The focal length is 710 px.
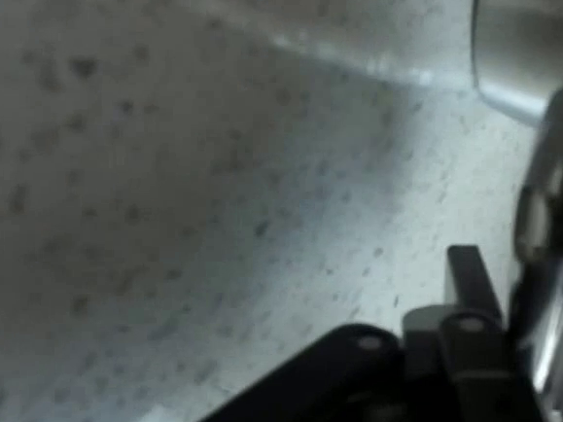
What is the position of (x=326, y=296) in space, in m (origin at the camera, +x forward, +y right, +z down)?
(0.146, 0.009, 0.017)

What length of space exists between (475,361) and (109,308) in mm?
58

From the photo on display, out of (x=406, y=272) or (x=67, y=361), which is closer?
(x=67, y=361)

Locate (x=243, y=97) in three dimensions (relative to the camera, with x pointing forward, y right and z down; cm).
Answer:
(10.3, -0.5, -1.6)

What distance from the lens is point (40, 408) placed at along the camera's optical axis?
0.091 m

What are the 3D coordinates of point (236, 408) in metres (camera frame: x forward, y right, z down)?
(0.105, -0.006, 0.029)

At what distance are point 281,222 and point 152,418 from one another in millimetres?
37

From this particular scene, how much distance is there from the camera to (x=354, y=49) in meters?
0.123

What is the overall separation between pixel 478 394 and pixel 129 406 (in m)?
0.050

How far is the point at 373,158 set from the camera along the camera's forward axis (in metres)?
0.143

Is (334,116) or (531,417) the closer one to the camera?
(531,417)

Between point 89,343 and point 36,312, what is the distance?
0.011m

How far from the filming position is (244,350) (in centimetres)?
12.7

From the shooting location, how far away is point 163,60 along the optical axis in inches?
3.48

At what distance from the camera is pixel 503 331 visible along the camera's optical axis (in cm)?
12.4

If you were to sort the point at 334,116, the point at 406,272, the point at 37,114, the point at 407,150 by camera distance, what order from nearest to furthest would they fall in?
the point at 37,114 → the point at 334,116 → the point at 407,150 → the point at 406,272

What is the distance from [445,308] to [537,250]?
0.029 meters

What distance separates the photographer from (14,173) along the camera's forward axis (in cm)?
7.7

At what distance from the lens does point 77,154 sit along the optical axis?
83 millimetres

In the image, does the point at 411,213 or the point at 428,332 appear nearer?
the point at 428,332

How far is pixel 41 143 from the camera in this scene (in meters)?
0.079

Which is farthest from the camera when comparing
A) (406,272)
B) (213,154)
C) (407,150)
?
(406,272)
